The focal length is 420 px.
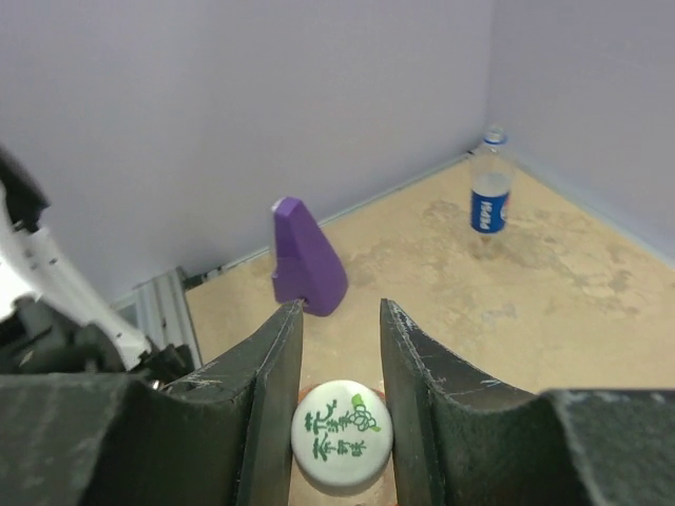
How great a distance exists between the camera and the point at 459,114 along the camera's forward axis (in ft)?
2.937

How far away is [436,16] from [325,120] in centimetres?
26.8

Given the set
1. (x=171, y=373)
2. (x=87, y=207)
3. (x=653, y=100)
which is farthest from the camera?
(x=87, y=207)

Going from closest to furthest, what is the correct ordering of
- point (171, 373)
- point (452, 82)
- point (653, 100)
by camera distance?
point (171, 373) → point (653, 100) → point (452, 82)

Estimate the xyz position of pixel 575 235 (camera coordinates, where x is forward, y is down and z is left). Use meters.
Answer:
(0.704, -0.041, -0.392)

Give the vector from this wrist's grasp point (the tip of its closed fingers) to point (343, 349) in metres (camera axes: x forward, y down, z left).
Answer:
(0.488, 0.120, 0.003)

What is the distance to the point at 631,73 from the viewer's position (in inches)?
23.41

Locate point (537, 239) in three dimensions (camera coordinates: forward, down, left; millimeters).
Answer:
(712, -34, -330)

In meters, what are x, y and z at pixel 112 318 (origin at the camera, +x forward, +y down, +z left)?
(0.472, 0.068, 0.268)

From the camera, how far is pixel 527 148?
33.50 inches

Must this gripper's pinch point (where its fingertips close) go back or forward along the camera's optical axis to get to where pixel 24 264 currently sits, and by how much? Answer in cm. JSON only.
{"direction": "forward", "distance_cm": 17.2}

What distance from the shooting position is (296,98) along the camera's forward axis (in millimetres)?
713

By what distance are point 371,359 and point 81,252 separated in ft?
2.550

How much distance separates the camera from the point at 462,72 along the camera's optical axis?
83.1 cm

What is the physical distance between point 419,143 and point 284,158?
30.5 centimetres

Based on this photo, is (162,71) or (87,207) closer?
(162,71)

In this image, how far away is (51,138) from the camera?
590mm

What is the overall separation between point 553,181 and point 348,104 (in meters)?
0.422

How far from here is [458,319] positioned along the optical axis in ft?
2.079

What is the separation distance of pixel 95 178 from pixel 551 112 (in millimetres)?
794

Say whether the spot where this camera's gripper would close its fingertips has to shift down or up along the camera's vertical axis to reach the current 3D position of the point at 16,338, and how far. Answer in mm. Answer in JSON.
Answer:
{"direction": "down", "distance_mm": 31}

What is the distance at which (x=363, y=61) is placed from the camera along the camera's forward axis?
72.5 centimetres

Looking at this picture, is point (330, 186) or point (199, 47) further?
point (330, 186)

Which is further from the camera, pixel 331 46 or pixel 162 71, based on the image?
pixel 331 46

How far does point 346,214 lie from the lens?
854 millimetres

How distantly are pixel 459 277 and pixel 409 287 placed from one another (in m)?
0.083

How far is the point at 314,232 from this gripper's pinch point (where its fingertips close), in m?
0.471
